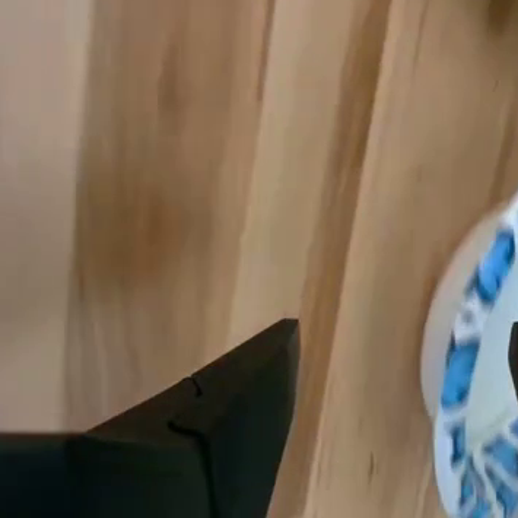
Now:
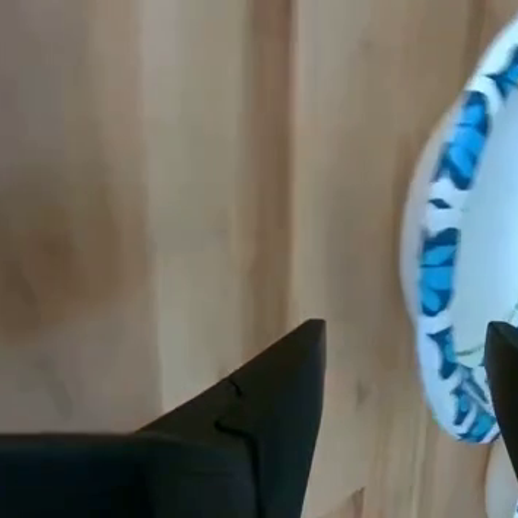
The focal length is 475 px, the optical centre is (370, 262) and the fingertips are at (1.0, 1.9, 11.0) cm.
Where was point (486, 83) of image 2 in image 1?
[516, 220]
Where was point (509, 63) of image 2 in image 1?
out of view
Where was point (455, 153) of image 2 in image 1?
[485, 275]
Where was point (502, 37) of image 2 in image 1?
out of view
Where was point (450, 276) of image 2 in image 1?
[468, 378]
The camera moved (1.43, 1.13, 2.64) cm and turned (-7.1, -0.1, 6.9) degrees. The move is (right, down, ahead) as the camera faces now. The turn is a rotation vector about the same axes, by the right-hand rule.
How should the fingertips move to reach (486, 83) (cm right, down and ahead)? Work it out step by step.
Match in image 1: (516, 220)
Lens distortion: small
Without the rotation = (516, 220) rotated by (7.1, 0.1, -6.9) degrees = (510, 142)
Parallax in y = 142 - 83 = 59 px
Pixels from centre = 142 - 262 = -120 px
Depth = (focal length * move down - pixels from centre * move ahead) / parallax = (475 * 1.13 - (-120) * 2.64) / 59 = (536.75 - (-316.8)) / 59 = 853.55 / 59 = 14.5 cm
Right of the camera = (x - centre x) * depth / focal length = (486 - 370) * 14.5 / 475 = 3.5 cm
Down from the camera = (y - centre y) * depth / focal length = (83 - 262) * 14.5 / 475 = -5.5 cm
Offset = (right, down, depth) - fingertips = (3.5, -5.5, 14.5) - (1.0, 1.9, 11.0) = (2.5, -7.4, 3.5) cm
Between the fingers? no
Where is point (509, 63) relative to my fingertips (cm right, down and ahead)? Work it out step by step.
Match in image 1: out of view, so can't triangulate
Depth ≈ 14.3 cm
Right of the camera = (x - centre x) * depth / focal length = (509 - 370) * 14.3 / 475 = 4.2 cm
Down from the camera = (y - centre y) * depth / focal length = (63 - 262) * 14.3 / 475 = -6.0 cm
Offset = (right, down, depth) - fingertips = (4.2, -6.0, 14.3) - (1.0, 1.9, 11.0) = (3.2, -7.9, 3.3) cm
Between the fingers? no
